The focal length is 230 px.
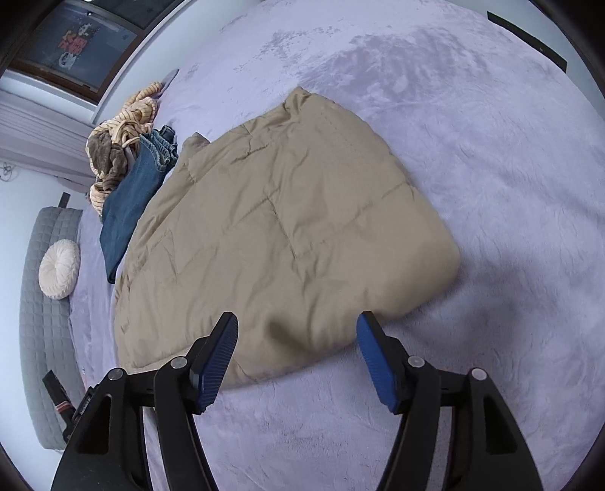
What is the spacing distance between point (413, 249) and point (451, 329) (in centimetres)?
8.1

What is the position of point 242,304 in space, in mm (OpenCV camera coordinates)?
(-37, 34, 161)

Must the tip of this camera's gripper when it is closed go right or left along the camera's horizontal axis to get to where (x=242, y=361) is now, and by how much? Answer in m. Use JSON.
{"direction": "left", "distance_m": 0.042}

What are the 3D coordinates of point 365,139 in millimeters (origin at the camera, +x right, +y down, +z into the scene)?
(53, -88, 153)

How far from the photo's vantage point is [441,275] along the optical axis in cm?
11.2

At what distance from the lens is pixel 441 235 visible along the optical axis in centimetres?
10.9

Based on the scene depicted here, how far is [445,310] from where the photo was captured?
144 mm

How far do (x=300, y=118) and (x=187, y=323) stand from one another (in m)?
0.22

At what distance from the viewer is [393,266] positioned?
4.71 inches

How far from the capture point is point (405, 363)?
0.07m

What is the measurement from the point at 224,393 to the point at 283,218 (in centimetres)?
22.3

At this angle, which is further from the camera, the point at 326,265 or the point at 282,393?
the point at 282,393

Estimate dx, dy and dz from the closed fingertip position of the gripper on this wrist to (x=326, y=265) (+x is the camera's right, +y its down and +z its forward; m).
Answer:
(0.018, -0.031, 0.013)

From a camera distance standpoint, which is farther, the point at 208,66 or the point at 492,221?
the point at 208,66

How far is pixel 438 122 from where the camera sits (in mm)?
167

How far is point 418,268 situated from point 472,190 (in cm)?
10.5

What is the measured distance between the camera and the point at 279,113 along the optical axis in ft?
0.76

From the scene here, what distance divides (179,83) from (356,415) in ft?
3.84

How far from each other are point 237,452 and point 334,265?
268mm

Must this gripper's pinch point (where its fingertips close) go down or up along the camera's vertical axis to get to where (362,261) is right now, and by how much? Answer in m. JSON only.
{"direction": "up", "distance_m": 0.033}

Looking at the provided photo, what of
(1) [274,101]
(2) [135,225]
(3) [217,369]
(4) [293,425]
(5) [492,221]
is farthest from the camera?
(2) [135,225]

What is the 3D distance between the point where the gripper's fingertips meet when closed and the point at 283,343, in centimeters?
2.7

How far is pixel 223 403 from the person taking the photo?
0.774ft

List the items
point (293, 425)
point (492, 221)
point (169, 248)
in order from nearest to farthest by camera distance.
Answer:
point (492, 221) < point (293, 425) < point (169, 248)

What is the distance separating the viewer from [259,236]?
0.17 m

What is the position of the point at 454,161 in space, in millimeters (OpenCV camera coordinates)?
(140, -84, 157)

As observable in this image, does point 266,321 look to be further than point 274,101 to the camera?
No
